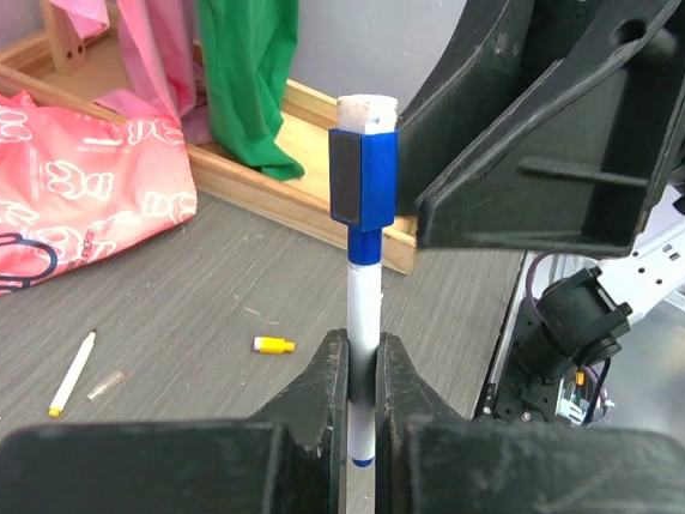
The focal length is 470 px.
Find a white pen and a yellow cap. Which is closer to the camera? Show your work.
White pen: at (68, 384), depth ≈ 40.8 cm
Yellow cap: at (262, 344), depth ≈ 48.0 cm
Compare the depths: 40.8 < 48.0
Answer: white pen
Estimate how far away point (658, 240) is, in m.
0.442
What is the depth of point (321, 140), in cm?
71.9
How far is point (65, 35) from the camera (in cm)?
61.3
